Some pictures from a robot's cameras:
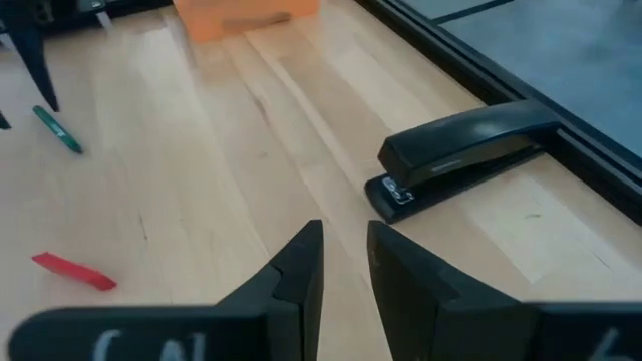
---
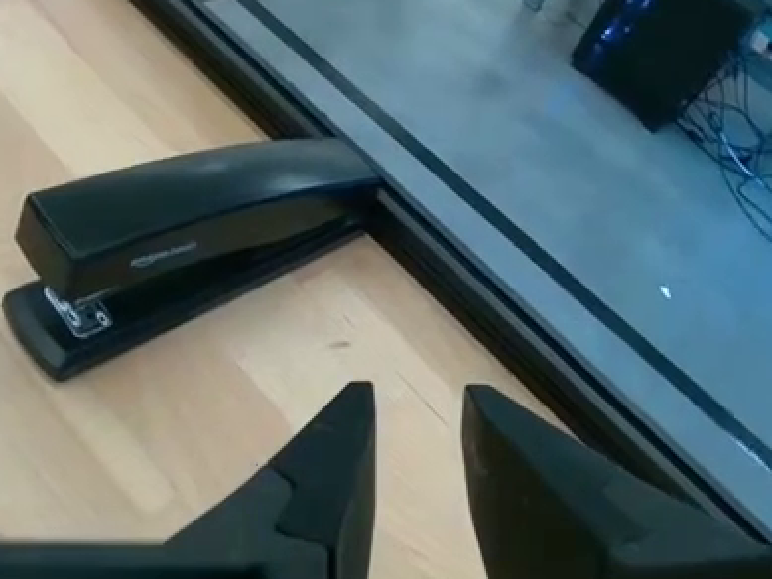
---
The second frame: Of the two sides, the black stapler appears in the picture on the left.
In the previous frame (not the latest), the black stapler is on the right.
